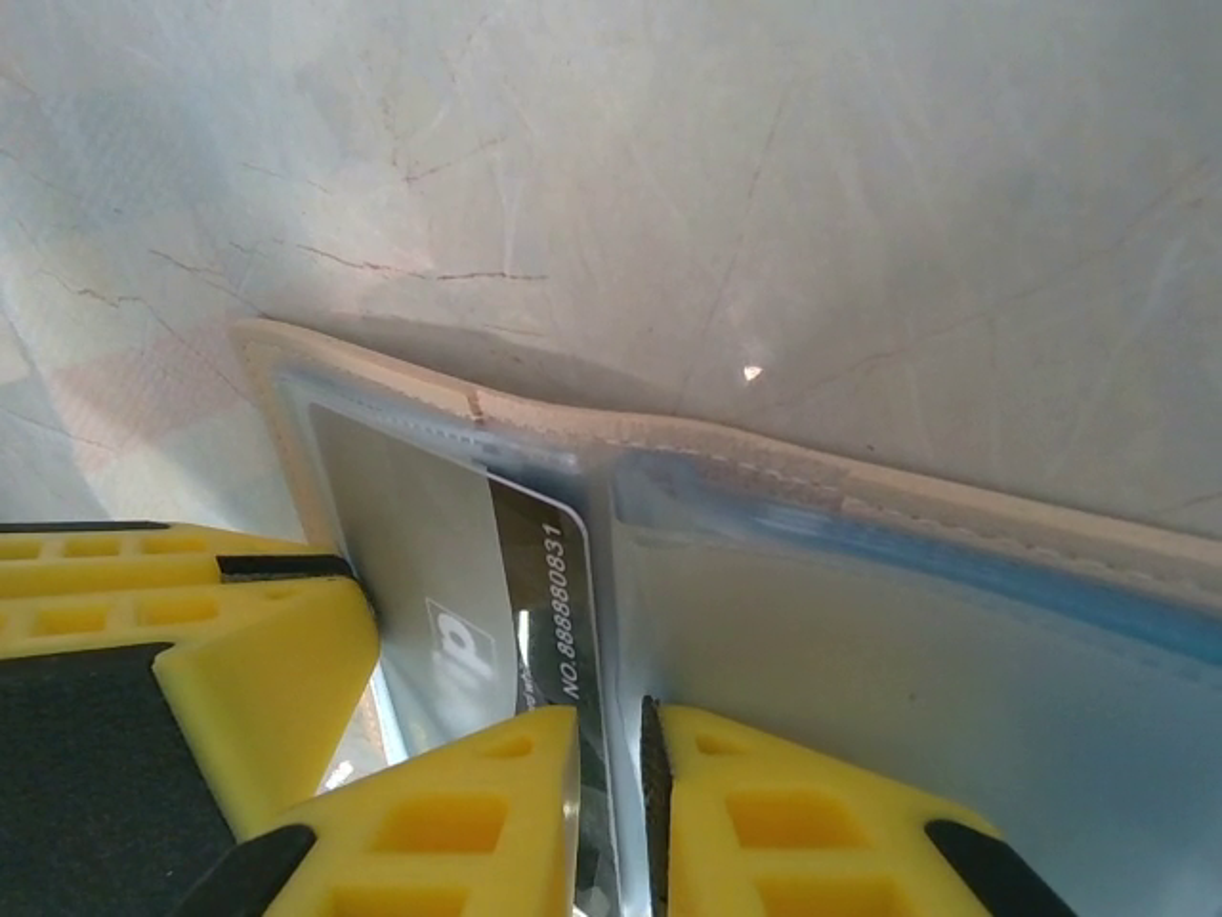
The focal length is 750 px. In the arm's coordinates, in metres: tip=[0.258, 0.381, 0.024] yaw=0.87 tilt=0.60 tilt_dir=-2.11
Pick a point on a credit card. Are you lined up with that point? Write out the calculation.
Credit card: pixel (476, 574)
Going straight down, the gripper lands at: (625, 730)
Gap right in the image: about -0.024 m
Gap up in the image: about 0.015 m
Image right, in the arm's axes = (cos(yaw), sin(yaw)) = (cos(0.87), sin(0.87)) = (0.645, 0.764)
Image up, in the arm's axes = (-sin(yaw), cos(yaw)) = (-0.764, 0.645)
Move = gap right * image right + gap up * image up = -0.024 * (0.645, 0.764) + 0.015 * (-0.764, 0.645) = (-0.027, -0.009) m
Target = tip + move = (0.258, 0.381) + (-0.027, -0.009) = (0.231, 0.372) m
Length of the move = sqrt((-0.027)^2 + (-0.009)^2) = 0.028 m
Lined up (within 0.02 m)? 0.028 >= 0.02, so no
